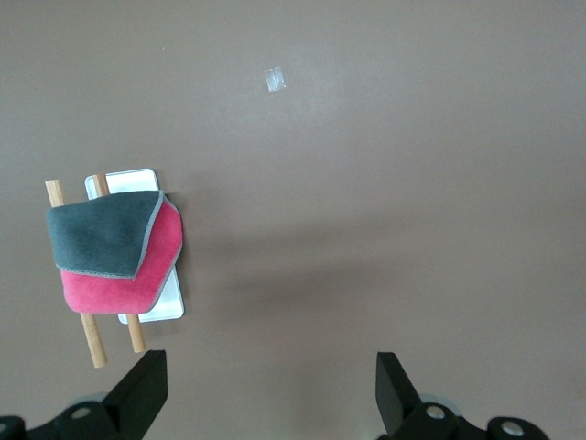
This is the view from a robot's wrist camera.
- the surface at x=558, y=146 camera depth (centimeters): 51.3
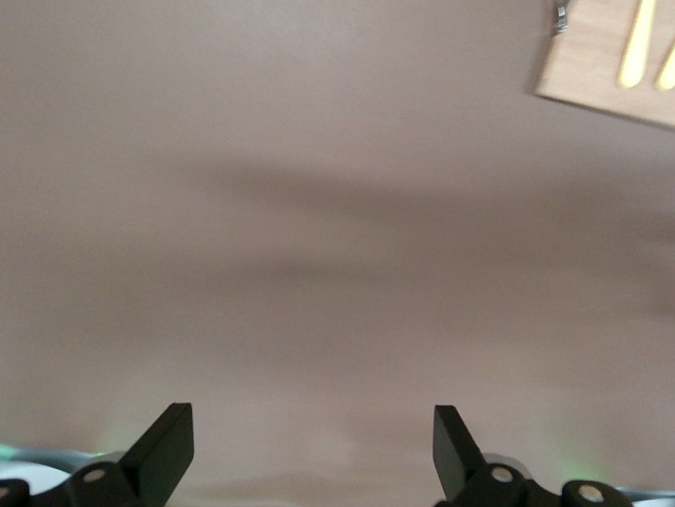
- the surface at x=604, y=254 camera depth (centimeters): 54.5
